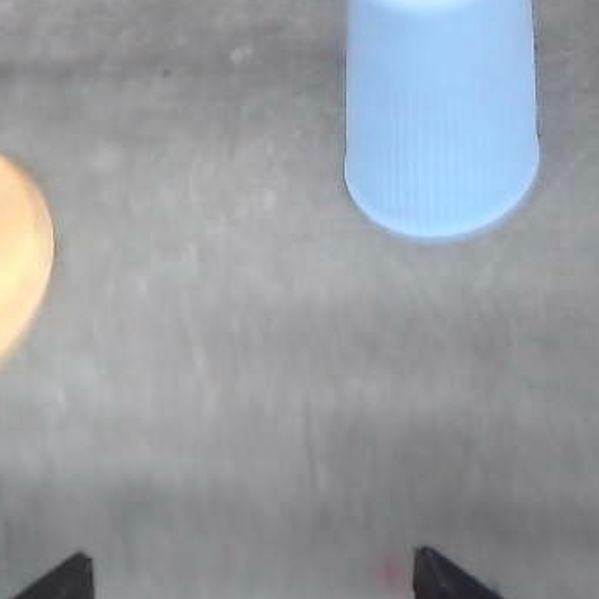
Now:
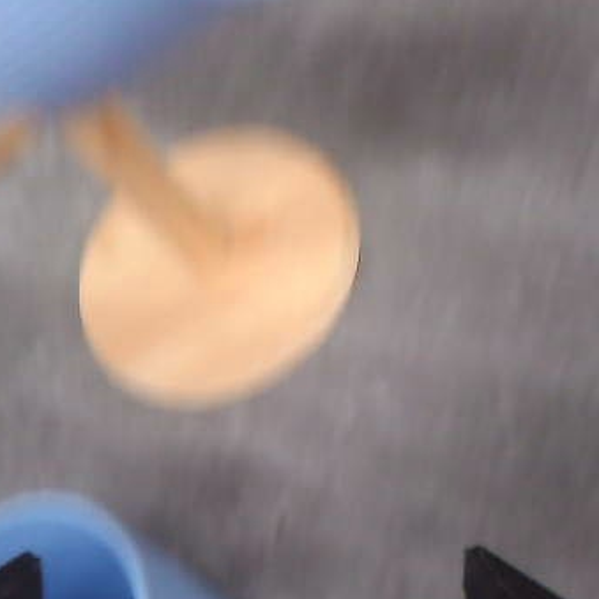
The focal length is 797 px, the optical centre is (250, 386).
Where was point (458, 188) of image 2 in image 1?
[134, 172]
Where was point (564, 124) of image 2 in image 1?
[218, 104]
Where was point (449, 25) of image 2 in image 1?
[107, 27]
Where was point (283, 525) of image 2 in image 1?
[8, 521]
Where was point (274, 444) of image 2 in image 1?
out of view
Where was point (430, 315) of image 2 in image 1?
[124, 292]
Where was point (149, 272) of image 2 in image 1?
out of view
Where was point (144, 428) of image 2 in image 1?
out of view
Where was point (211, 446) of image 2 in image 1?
out of view
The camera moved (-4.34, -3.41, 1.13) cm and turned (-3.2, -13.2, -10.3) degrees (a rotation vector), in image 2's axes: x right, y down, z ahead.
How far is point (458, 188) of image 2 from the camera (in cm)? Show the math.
Same point in image 1: (134, 172)
Lens distortion: small
Without the rotation = (134, 172) rotated by (3.2, 13.2, 10.3) degrees = (362, 123)
Parallax in x = 362 - 458 = -96 px
Pixels from centre = 362 - 250 = 112 px
Depth = (focal length × move right - pixels from centre × move ahead) / parallax = (797 × (-4.34) - 112 × 1.13) / (-96) = (-3458.98 - 126.56) / (-96) = -3585.54 / (-96) = 37.3 cm
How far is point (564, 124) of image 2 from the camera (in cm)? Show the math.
Same point in image 1: (218, 104)
Lens distortion: small
Without the rotation = (218, 104) rotated by (3.2, 13.2, 10.3) degrees = (462, 61)
Parallax in x = 462 - 564 = -102 px
Pixels from centre = 462 - 250 = 212 px
Depth = (focal length × move right - pixels from centre × move ahead) / parallax = (797 × (-4.34) - 212 × 1.13) / (-102) = (-3458.98 - 239.56) / (-102) = -3698.54 / (-102) = 36.3 cm
